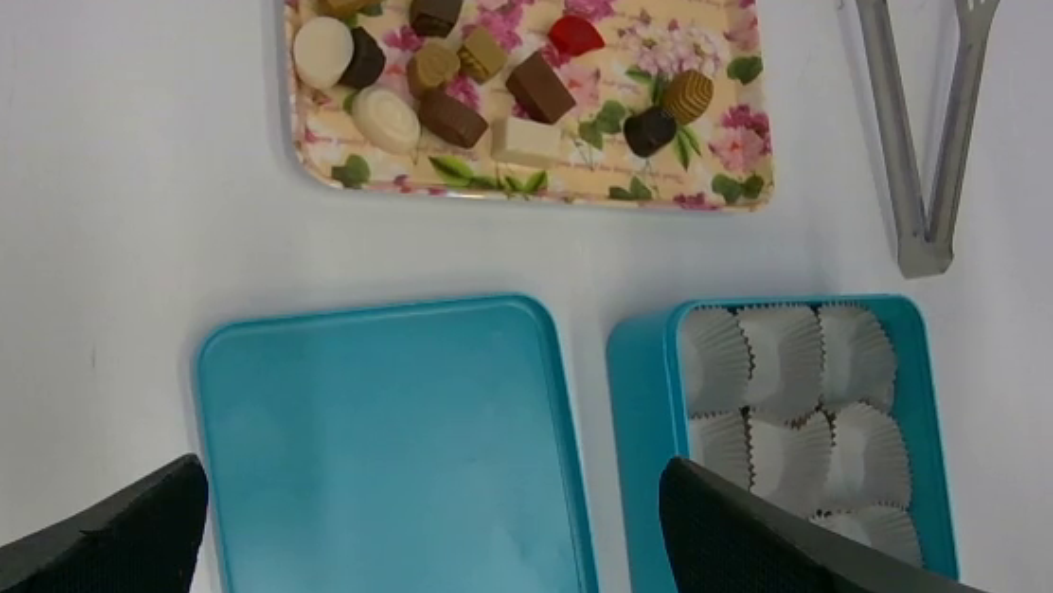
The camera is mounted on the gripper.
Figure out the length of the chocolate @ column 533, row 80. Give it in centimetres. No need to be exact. Maybe 4 cm.
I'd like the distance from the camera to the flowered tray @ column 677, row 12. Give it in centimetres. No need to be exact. 46 cm.
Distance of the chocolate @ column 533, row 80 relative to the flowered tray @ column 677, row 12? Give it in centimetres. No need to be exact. 13 cm
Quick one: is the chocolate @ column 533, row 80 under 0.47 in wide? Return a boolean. False
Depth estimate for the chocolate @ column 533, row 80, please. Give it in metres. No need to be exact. Somewhere near 0.40 m.
